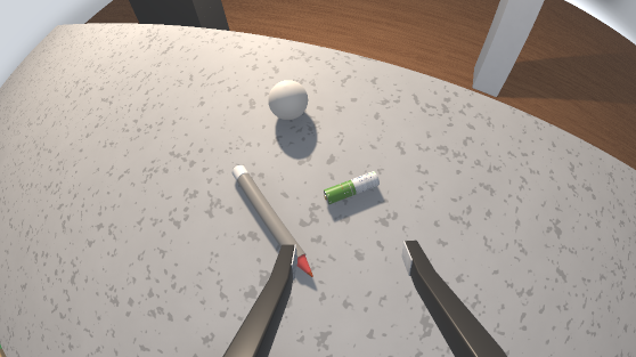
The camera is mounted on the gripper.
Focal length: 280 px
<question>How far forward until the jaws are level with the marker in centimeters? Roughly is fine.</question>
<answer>7 centimetres</answer>
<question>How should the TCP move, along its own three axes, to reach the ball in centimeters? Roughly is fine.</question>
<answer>left 5 centimetres, up 8 centimetres and forward 14 centimetres</answer>
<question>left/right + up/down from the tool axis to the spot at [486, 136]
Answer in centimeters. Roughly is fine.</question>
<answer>right 17 centimetres and up 4 centimetres</answer>
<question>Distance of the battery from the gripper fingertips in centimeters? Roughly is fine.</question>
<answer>9 centimetres</answer>
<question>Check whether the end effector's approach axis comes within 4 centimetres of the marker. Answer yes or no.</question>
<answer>no</answer>
